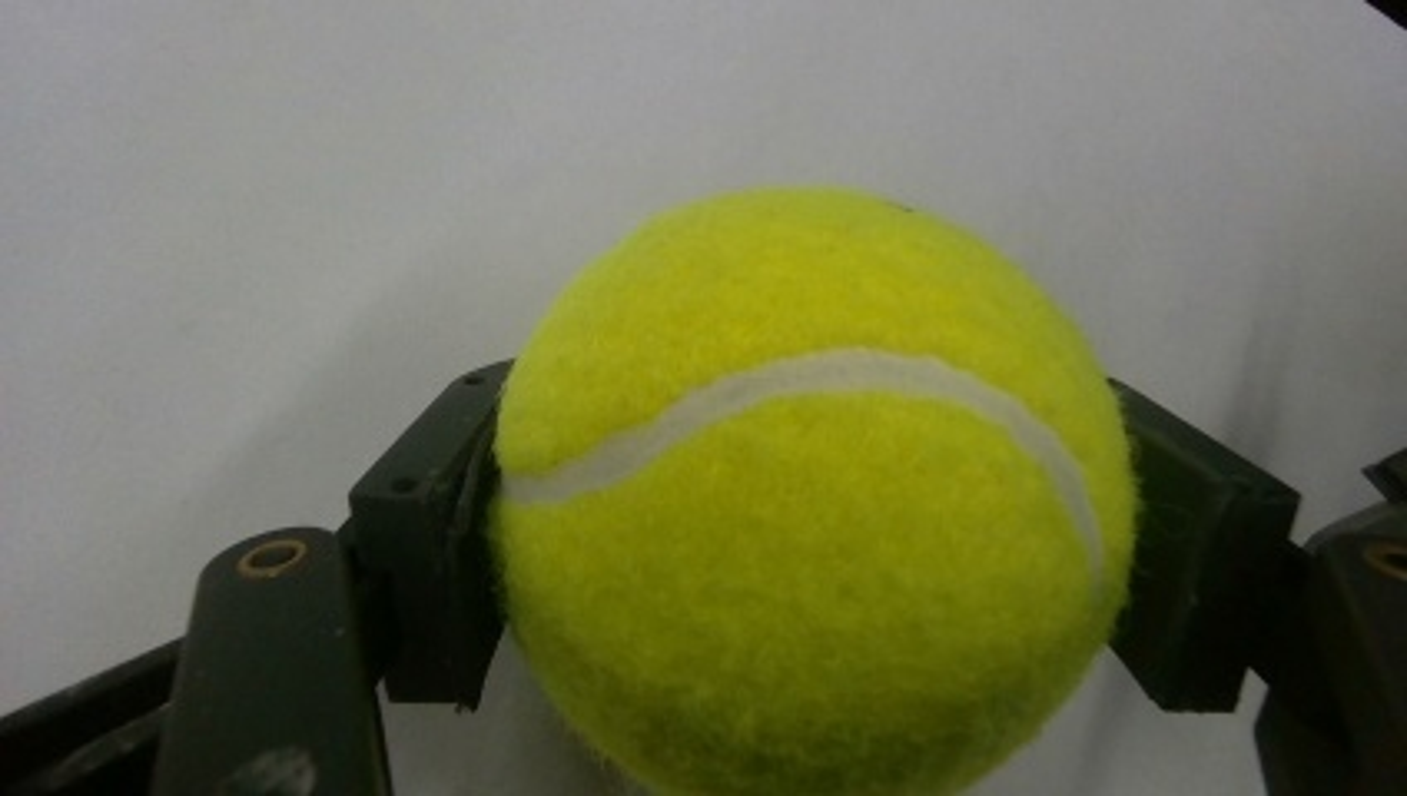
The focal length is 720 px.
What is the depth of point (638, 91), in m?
0.14
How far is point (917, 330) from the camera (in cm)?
6.1
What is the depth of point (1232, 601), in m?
0.07
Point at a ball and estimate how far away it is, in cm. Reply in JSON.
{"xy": [814, 499], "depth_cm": 5.8}
